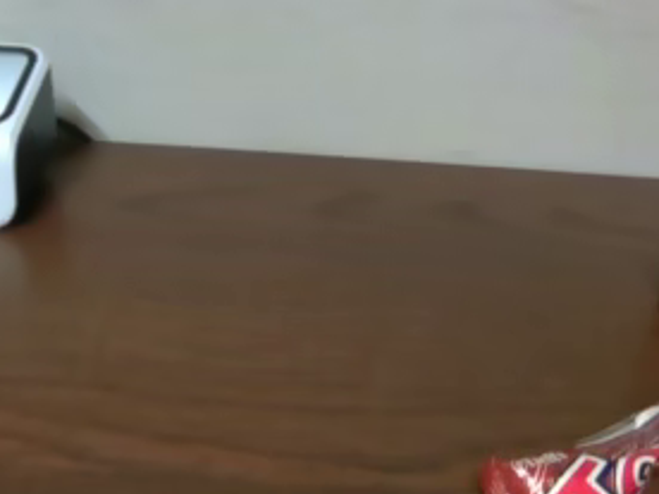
| the surface at x=390, y=270 camera range | 18 inches |
| the surface at x=17, y=175 depth from viewpoint | 18 inches |
| the surface at x=199, y=361 distance to camera | 15 inches |
| the surface at x=590, y=404 depth | 15 inches |
| estimated 3D distance, the surface at x=590, y=404 to the surface at x=450, y=215 | 7 inches |
| camera range to the surface at x=638, y=165 | 25 inches |
| depth of the surface at x=450, y=215 | 21 inches |
